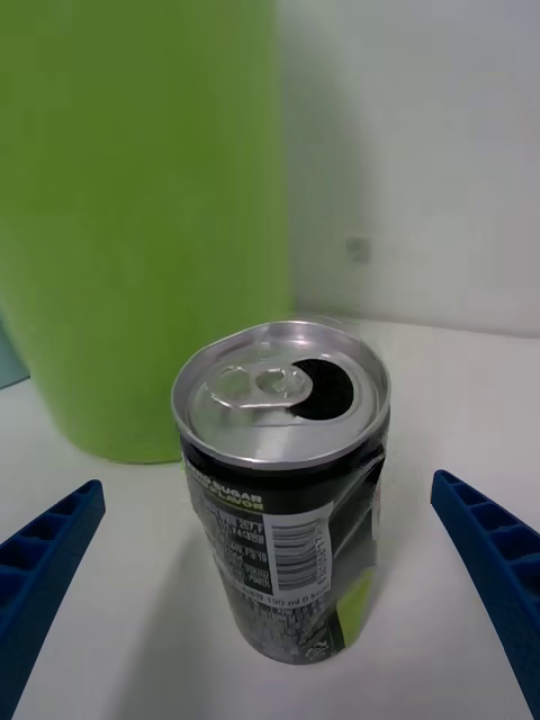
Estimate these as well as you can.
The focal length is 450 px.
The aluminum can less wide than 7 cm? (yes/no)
yes
